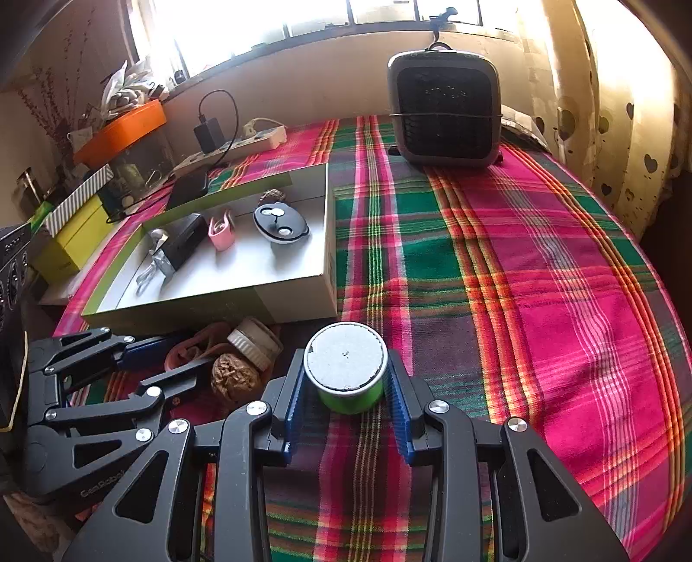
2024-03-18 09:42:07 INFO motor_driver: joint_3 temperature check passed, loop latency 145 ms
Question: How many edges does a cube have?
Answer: A cube has 12 edges.

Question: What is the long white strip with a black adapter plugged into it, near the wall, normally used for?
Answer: It is used to supply electricity to several plugged-in devices.

Question: Need to know the nearer one: the spot at (168,185) or the spot at (546,154).
Answer: the spot at (546,154)

Question: How far back from the lens is the spot at (408,176) in cm? Roughly is fine.
Answer: around 25cm

Question: Next, the distance between the grey heater at (446,113) and the spot at (546,154). Answer in cm. Roughly is fine.
Answer: around 21cm

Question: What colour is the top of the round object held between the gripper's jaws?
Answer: White or light grey

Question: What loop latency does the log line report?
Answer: The log line reports a loop latency of 145 ms.

Question: Does the grey heater at (446,113) lie beyond 31cm of the camera?
Answer: no

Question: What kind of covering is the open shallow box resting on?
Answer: It is resting on a colourful plaid cloth.

